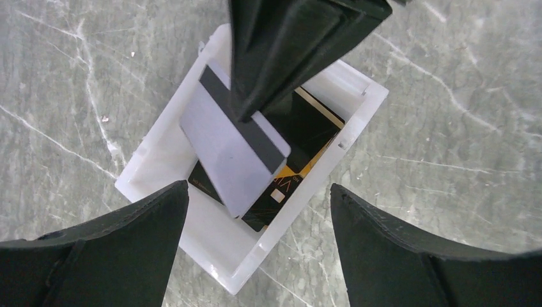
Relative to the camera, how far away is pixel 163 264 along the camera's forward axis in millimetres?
115

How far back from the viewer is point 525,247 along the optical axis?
21.9 centimetres

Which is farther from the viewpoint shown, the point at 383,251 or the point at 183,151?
the point at 183,151

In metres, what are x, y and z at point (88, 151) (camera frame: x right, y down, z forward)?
(-0.201, -0.004, 0.302)

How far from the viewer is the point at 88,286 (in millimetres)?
68

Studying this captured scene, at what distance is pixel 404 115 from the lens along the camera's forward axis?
239 millimetres

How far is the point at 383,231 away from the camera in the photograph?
83 mm

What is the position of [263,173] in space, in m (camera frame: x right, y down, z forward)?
(-0.004, 0.010, 0.145)

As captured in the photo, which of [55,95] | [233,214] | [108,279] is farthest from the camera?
[55,95]

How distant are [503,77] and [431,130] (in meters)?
0.070

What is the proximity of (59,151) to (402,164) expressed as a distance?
36.1 cm

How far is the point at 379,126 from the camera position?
9.55 inches

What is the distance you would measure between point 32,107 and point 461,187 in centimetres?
45.4

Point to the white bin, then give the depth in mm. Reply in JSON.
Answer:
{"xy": [284, 222], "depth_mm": 178}

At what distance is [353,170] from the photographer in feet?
0.808

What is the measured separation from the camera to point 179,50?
283 mm

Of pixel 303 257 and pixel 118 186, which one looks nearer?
pixel 118 186

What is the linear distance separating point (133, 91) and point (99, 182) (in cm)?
10.6
